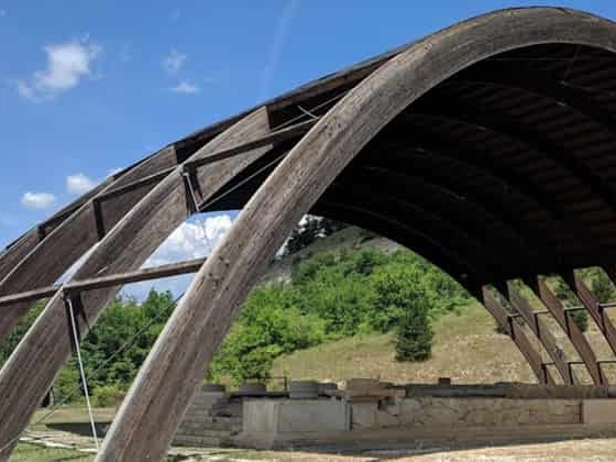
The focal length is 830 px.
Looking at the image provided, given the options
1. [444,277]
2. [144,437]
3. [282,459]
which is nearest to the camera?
[144,437]

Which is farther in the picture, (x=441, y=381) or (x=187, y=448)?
(x=441, y=381)

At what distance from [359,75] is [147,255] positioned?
4084mm

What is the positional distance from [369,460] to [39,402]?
15.3 ft

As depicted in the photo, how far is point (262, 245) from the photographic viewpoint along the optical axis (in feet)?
32.7

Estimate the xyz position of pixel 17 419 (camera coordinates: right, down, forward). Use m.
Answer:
(-3.91, 2.54, 11.54)

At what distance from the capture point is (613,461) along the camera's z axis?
11.7 m

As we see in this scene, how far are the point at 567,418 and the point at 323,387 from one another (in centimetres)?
584

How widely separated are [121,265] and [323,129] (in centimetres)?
371

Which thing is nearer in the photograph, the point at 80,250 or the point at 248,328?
the point at 80,250

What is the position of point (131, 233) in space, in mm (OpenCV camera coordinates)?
(-2551, 40, 12299)

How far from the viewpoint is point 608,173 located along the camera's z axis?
20729mm

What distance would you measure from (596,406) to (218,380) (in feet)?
82.5

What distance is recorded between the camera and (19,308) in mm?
14390

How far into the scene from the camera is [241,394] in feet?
62.4

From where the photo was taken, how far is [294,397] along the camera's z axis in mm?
15701

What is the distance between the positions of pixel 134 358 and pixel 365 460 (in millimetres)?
37091

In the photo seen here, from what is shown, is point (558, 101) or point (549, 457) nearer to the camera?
point (549, 457)

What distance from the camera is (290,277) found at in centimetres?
6976

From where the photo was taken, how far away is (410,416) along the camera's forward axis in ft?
52.9

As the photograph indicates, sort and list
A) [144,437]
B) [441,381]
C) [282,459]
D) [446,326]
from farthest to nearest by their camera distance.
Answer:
[446,326]
[441,381]
[282,459]
[144,437]

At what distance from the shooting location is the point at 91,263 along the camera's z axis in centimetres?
1192

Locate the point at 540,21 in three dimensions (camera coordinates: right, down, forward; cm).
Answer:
(387, -349, 1359)
